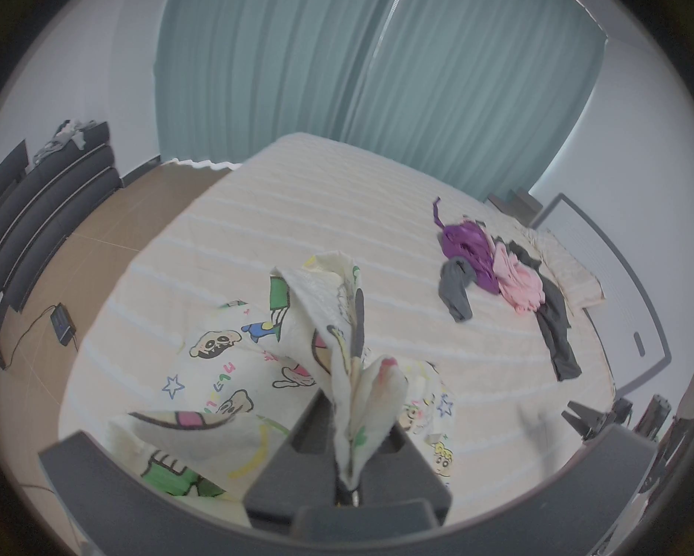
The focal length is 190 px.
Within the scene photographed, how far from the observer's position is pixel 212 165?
1.296 m

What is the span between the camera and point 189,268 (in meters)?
0.256

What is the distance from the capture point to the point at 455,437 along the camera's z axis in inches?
7.88

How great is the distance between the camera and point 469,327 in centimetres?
34.2

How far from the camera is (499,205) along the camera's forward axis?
4.660ft

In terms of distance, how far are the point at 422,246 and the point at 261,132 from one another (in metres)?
1.457

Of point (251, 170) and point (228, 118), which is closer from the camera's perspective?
point (251, 170)

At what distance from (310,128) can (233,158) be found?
0.699 metres

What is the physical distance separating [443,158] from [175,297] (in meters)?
1.691

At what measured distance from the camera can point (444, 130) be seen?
3.508ft

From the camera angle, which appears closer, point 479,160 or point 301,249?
point 301,249

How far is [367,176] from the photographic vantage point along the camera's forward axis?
0.688 metres

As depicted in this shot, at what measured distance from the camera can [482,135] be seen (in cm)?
104.1

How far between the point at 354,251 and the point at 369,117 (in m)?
1.224

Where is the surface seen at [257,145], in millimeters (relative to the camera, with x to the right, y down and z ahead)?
(-688, -1019, 1221)

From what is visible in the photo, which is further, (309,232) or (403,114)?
(403,114)

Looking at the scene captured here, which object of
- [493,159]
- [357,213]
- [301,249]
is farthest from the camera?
[493,159]

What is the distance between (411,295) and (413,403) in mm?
201

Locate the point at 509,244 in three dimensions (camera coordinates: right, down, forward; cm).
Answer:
(76.3, -15.9, 73.0)

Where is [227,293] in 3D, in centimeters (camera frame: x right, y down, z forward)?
(-17.3, 2.2, 25.2)

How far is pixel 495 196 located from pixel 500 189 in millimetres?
91

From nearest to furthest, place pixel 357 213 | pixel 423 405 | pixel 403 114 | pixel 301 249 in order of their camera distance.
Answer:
1. pixel 423 405
2. pixel 301 249
3. pixel 357 213
4. pixel 403 114

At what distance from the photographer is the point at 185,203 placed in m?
0.936
